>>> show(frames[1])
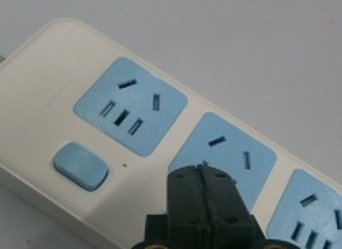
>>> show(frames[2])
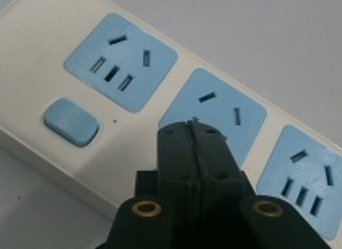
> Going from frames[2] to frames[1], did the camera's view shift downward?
no
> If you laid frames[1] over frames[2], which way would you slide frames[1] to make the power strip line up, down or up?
up
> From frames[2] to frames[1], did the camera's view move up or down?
up
